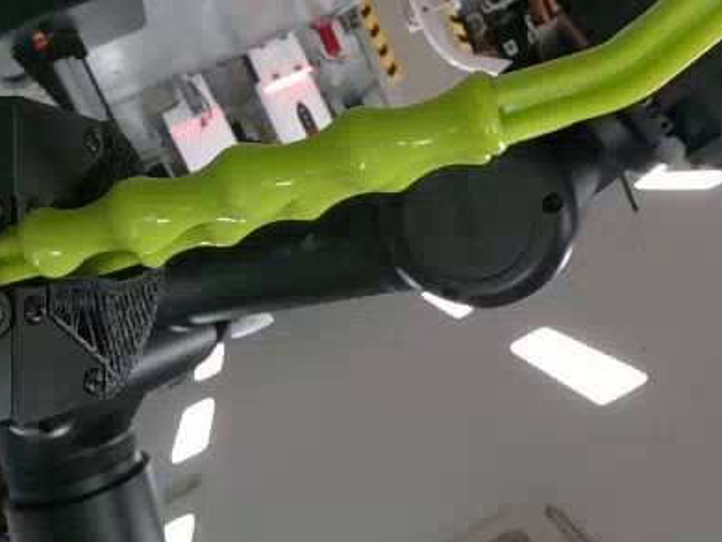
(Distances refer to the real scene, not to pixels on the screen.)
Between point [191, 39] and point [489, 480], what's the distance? Approximately 3.26 meters.
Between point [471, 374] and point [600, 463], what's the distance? Approximately 1.22 meters.
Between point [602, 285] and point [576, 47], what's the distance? Approximately 4.05 meters.
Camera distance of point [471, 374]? 3.90 meters, roughly.
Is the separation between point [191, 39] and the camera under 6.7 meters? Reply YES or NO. YES
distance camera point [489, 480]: 2.98 meters or so.
